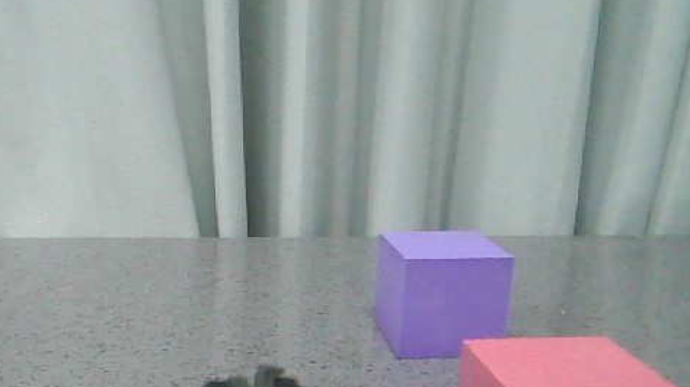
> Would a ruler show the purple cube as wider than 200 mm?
no
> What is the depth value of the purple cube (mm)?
The camera is 393 mm from the purple cube.
